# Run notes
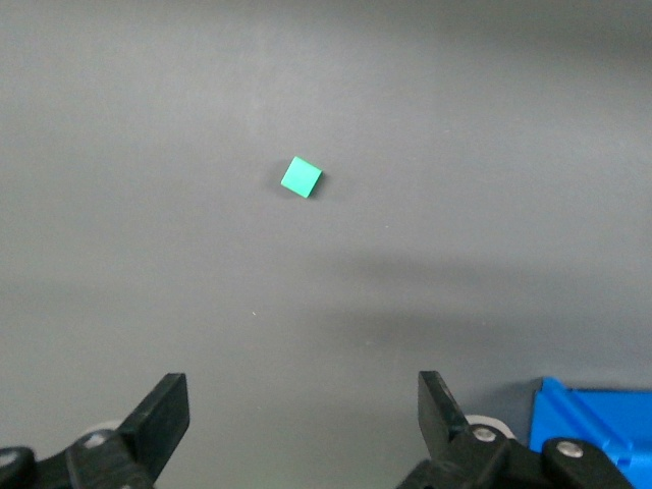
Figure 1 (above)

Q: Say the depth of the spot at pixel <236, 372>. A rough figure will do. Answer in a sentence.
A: It's about 551 millimetres away.
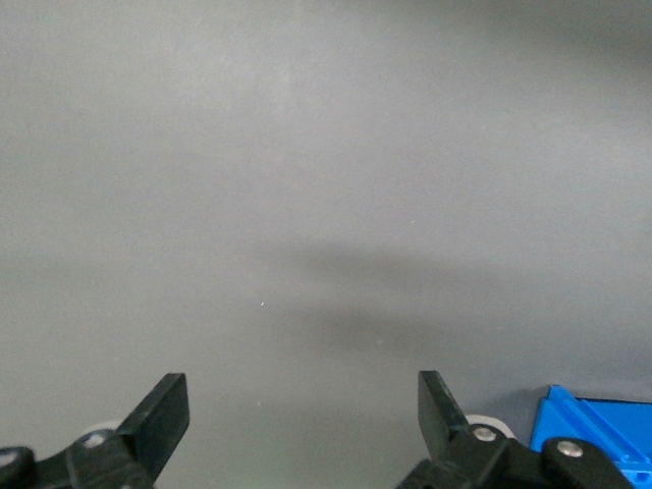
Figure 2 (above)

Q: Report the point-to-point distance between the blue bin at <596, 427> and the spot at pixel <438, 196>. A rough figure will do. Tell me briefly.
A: ~323 millimetres
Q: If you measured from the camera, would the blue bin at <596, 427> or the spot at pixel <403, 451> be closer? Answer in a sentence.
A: The nearer one is the blue bin at <596, 427>.
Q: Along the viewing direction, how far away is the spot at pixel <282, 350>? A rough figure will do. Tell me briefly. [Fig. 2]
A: Somewhere near 512 millimetres.
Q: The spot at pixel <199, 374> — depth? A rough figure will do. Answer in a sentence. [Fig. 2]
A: The camera is 516 millimetres from the spot at pixel <199, 374>.
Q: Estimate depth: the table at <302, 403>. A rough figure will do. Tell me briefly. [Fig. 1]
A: About 558 millimetres.
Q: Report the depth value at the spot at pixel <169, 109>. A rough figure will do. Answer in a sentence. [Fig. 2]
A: Its depth is about 441 millimetres.
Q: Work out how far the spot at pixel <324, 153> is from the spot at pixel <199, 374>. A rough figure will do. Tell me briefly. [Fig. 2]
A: approx 327 millimetres
